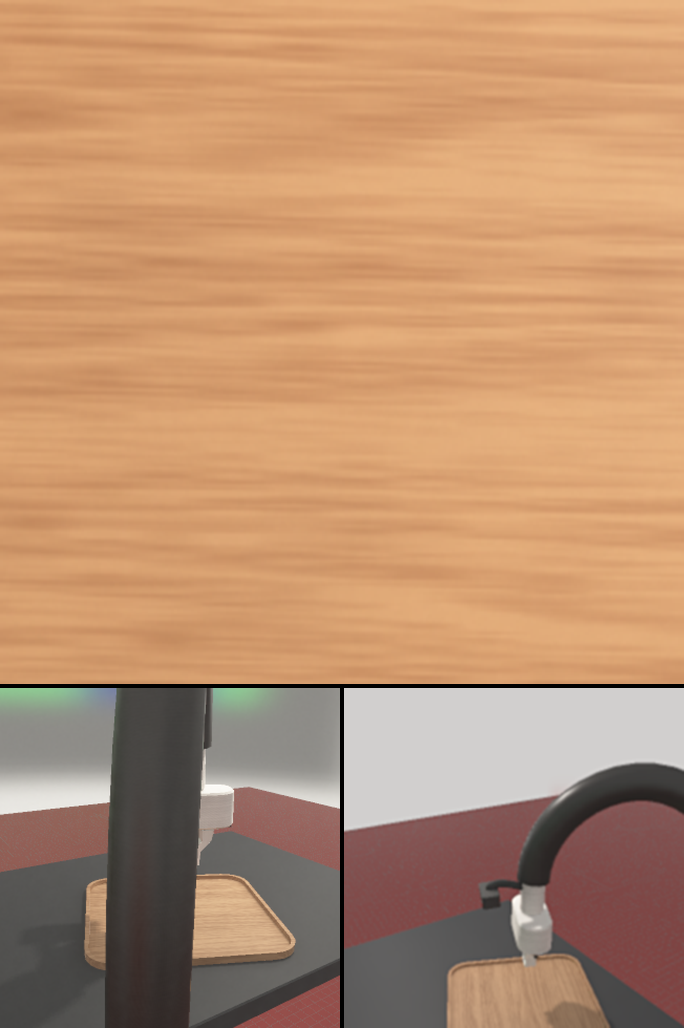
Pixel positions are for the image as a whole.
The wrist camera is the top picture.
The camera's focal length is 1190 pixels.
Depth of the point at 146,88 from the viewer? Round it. about 0.24m
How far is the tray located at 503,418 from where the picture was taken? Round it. about 0.23m
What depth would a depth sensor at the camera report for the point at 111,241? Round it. about 0.24m
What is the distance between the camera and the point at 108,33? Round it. about 0.24m
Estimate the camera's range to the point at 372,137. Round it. about 0.23m
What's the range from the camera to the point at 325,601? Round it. about 0.23m
